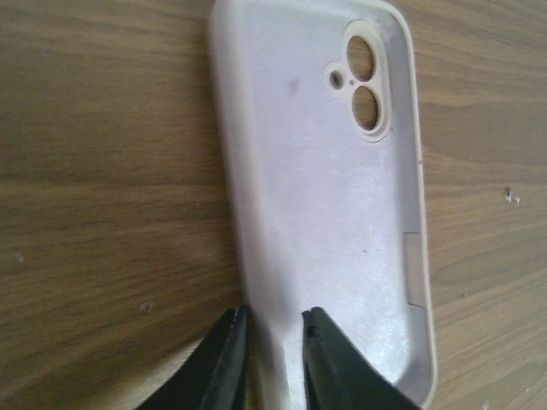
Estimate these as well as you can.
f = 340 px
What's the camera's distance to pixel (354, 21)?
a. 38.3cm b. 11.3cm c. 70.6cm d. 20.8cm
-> b
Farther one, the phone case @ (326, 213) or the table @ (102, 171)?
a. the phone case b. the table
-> a
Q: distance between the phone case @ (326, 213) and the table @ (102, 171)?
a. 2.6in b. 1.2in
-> a
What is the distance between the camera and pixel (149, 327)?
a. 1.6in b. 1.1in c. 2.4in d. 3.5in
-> d
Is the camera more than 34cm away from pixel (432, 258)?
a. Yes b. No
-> b
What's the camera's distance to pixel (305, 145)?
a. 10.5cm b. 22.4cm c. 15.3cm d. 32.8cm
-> a
